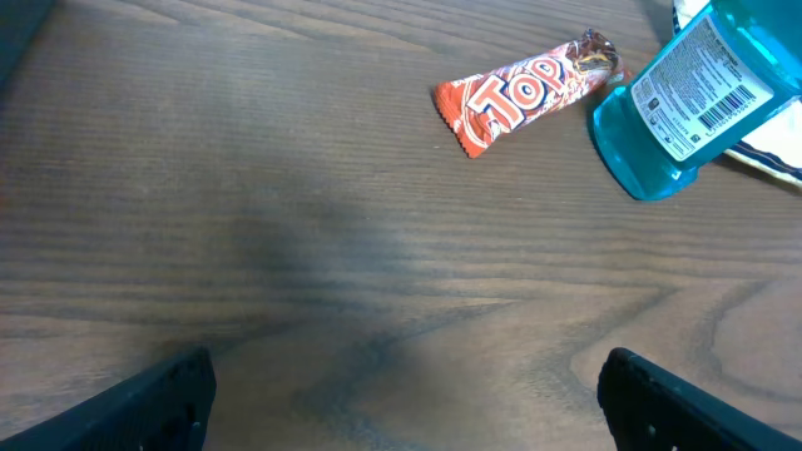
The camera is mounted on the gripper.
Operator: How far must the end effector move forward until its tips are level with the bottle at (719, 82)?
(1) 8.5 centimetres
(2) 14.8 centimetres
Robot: 2
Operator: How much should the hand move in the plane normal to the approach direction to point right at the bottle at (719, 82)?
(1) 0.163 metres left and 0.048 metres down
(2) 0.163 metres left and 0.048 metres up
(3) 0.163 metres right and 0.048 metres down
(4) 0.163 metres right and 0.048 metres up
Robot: 4
